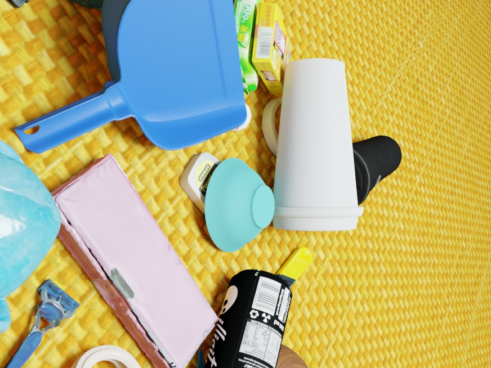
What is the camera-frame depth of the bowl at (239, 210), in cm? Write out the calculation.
Edge pixels: (235, 158), (235, 251)
True size across the line of sight ≈ 11.8 cm
Size in pixels = 251 - 158 = 93 px
Focal length ≈ 520 px
Depth = focal length · true size / size in pixels = 520 · 11.8 / 93 = 66.0 cm
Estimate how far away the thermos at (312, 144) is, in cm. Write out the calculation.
Edge pixels: (304, 58), (323, 231)
True size across the line of sight ≈ 23.8 cm
Size in pixels = √((323 - 304)² + (231 - 58)²) = 174 px
Depth = focal length · true size / size in pixels = 520 · 23.8 / 174 = 71.1 cm
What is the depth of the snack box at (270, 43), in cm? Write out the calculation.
Edge pixels: (278, 6), (269, 92)
True size across the line of sight ≈ 11.8 cm
Size in pixels = √((278 - 269)² + (92 - 6)²) = 86 px
Depth = focal length · true size / size in pixels = 520 · 11.8 / 86 = 71.3 cm
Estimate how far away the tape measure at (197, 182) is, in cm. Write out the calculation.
Edge pixels: (210, 153), (194, 203)
True size across the line of sight ≈ 6.6 cm
Size in pixels = √((210 - 194)² + (203 - 153)²) = 52 px
Depth = focal length · true size / size in pixels = 520 · 6.6 / 52 = 66.0 cm
